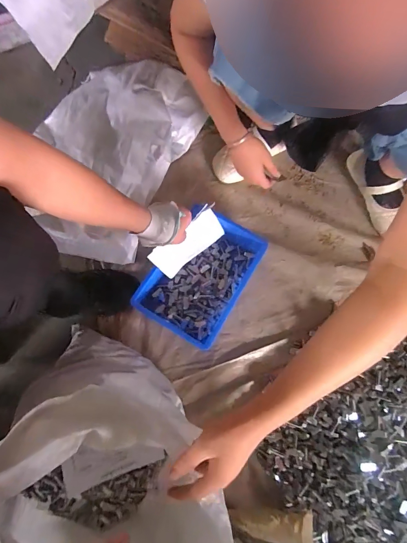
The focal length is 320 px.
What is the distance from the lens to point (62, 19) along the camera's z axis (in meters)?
0.58

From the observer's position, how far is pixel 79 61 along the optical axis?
2.699ft

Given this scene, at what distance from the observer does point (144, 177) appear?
0.59 m

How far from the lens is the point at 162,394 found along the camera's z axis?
1.822 ft

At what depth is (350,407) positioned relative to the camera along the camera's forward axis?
0.59 m

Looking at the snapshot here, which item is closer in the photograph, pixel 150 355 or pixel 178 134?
pixel 150 355

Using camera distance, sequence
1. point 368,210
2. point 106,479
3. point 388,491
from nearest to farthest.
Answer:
point 106,479
point 388,491
point 368,210

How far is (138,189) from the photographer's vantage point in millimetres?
600

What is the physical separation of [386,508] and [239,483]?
0.25 meters

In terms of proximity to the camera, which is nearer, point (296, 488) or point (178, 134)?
point (296, 488)

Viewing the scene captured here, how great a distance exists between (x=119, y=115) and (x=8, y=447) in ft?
2.06

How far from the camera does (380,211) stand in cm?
71.5

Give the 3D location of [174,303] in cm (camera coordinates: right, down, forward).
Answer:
(-5.8, 6.5, 65.0)

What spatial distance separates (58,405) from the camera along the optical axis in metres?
0.38

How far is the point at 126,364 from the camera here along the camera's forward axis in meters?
0.56

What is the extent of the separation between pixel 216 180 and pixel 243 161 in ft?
0.55

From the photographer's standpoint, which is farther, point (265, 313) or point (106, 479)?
point (265, 313)

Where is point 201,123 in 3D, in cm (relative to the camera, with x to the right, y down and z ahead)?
(-0.4, -34.7, 74.5)

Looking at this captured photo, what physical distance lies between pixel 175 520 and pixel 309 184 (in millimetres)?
711

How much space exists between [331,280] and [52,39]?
72.0 centimetres

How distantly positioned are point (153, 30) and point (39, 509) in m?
0.93

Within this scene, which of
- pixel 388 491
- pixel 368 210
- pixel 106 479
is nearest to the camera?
pixel 106 479

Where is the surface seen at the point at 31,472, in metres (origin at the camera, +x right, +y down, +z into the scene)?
(-0.184, 0.215, 0.343)
